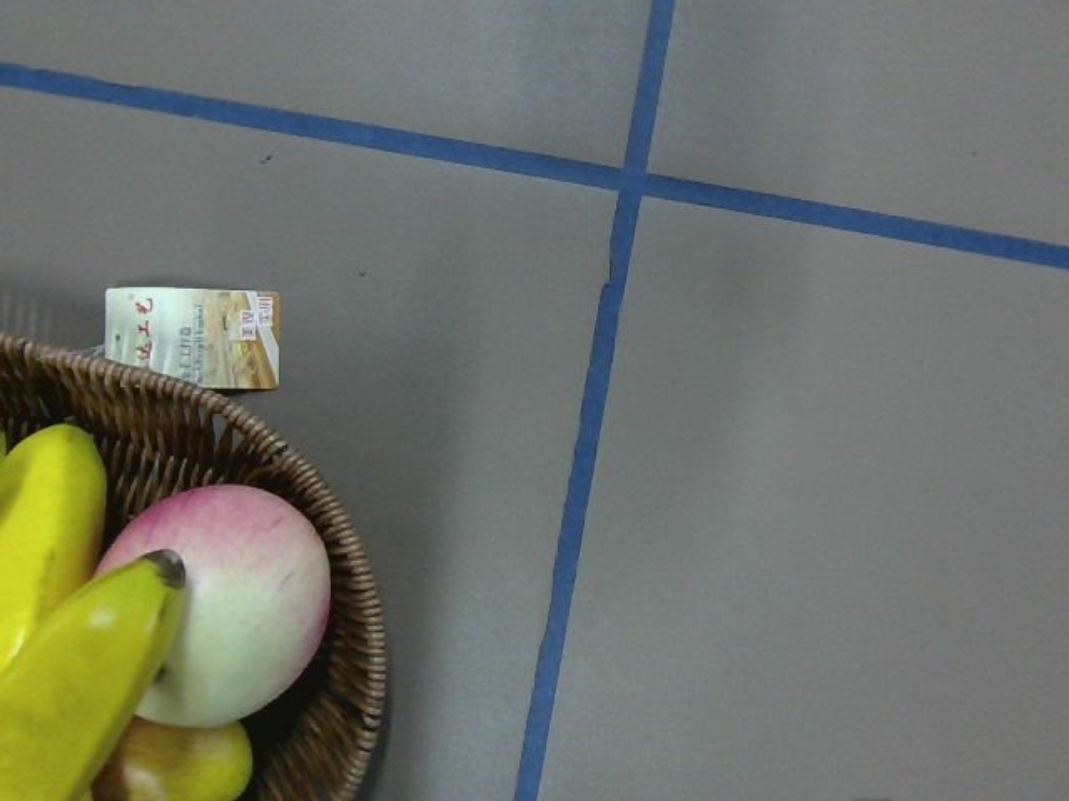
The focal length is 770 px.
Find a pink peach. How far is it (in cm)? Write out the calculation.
Position in the image: (227, 593)
Endpoints: (190, 489), (254, 711)
Span in the image = √((254 − 190)² + (711 − 489)²) = 231 px
Physical span ≈ 8.1 cm
Distance from the camera = focal length × physical span ÷ span in the image = 770 × 8.1 ÷ 231 = 27.0 cm
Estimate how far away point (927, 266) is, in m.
0.341
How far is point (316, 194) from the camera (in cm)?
33.8
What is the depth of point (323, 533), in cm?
29.7
